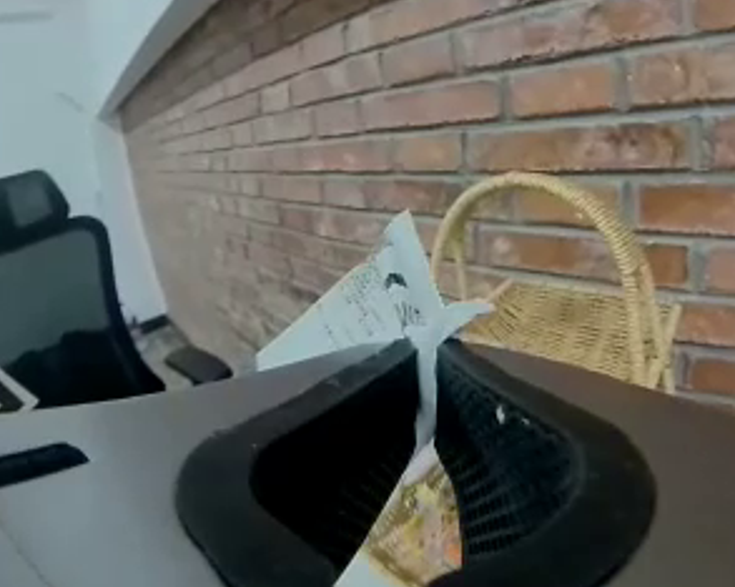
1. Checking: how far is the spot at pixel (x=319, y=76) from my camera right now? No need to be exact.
53 cm
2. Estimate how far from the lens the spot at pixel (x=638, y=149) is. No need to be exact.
27 cm
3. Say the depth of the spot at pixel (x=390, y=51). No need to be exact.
41 cm
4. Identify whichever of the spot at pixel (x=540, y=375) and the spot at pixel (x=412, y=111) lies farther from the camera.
the spot at pixel (x=412, y=111)
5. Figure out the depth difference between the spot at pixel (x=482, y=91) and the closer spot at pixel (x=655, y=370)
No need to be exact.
15 cm
